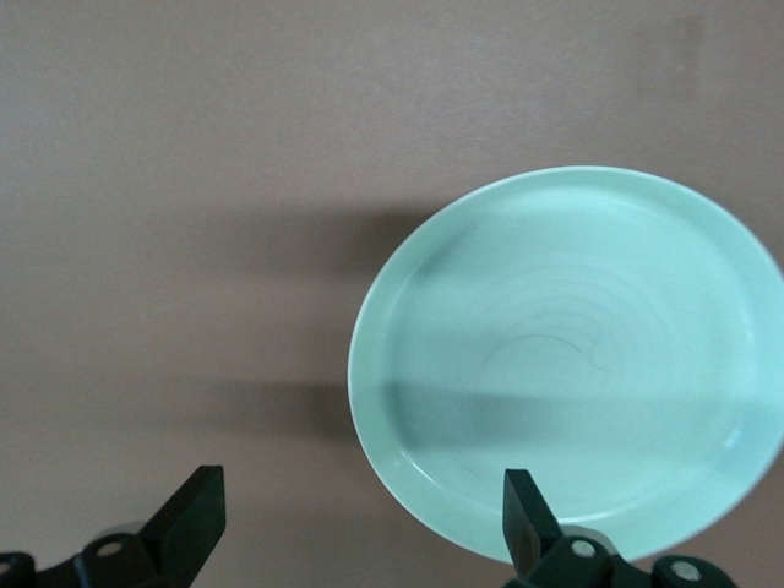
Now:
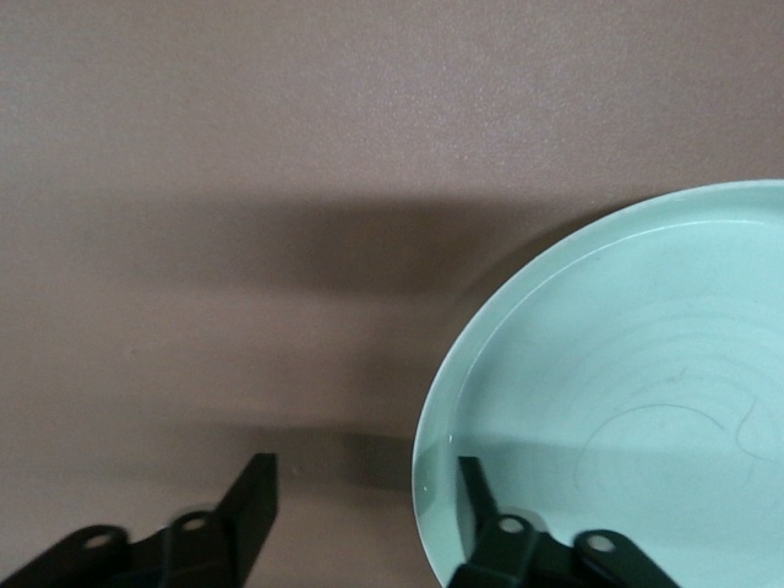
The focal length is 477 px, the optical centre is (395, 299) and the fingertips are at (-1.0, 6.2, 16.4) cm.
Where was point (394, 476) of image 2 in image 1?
[344, 416]
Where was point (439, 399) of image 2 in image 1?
[362, 350]
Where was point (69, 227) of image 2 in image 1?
[97, 225]
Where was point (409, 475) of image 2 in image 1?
[350, 414]
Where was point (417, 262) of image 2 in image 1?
[344, 248]
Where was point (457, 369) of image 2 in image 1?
[374, 325]
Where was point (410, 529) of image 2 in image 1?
[363, 456]
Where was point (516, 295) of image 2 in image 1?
[411, 261]
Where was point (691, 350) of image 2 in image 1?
[550, 293]
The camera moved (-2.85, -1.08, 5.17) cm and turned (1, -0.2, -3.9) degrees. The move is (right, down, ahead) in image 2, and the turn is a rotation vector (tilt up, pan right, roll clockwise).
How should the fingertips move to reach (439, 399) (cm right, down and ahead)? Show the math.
Same point in image 1: (362, 350)
Lens distortion: small
With the camera's turn undone = (362, 350) rotated by (-1, 0.2, 3.9) degrees = (360, 356)
Shift in x = 360 - 439 = -79 px
Pixels from centre = 360 - 395 = -35 px
Depth = (focal length * move right - pixels from centre * move ahead) / shift = (477 * (-2.85) - (-35) * 5.17) / (-79) = (-1359.45 - (-180.95)) / (-79) = -1178.5 / (-79) = 14.9 cm
Right of the camera = (x - centre x) * depth / focal length = (439 - 395) * 14.9 / 477 = 1.4 cm
Down from the camera = (y - centre y) * depth / focal length = (399 - 299) * 14.9 / 477 = 3.1 cm
From the fingertips = (right, down, depth) - fingertips = (1.4, 3.1, 14.9) - (-1.0, 6.2, 16.4) = (2.4, -3.1, -1.5) cm
If I closed now, would that point be between the fingertips? no
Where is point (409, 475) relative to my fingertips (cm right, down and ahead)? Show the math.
Same point in image 1: (350, 414)
Lens distortion: small
With the camera's turn undone = (350, 414) rotated by (-1, 0.2, 3.9) degrees = (343, 420)
Shift in x = 343 - 409 = -66 px
Pixels from centre = 343 - 395 = -52 px
Depth = (focal length * move right - pixels from centre * move ahead) / shift = (477 * (-2.85) - (-52) * 5.17) / (-66) = (-1359.45 - (-268.84)) / (-66) = -1090.61 / (-66) = 16.5 cm
Right of the camera = (x - centre x) * depth / focal length = (409 - 395) * 16.5 / 477 = 0.5 cm
Down from the camera = (y - centre y) * depth / focal length = (475 - 299) * 16.5 / 477 = 6.1 cm
From the fingertips = (right, down, depth) - fingertips = (0.5, 6.1, 16.5) - (-1.0, 6.2, 16.4) = (1.5, -0.1, 0.1) cm
If I closed now, would that point be between the fingertips? yes
